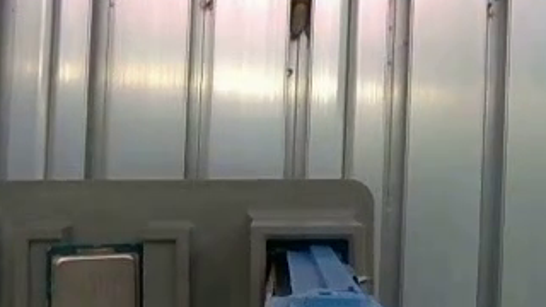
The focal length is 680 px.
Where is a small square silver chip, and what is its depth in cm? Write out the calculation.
Location: (92, 282)
Edge pixels: (50, 294), (137, 294)
Span in the image = 137 - 50 = 87 px
Actual span ~ 3.2 cm
Depth = focal length * actual span / span in the image = 680 * 3.2 / 87 = 25.0 cm
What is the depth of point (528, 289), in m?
0.274
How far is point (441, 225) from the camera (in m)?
0.274
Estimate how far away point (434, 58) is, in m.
0.276
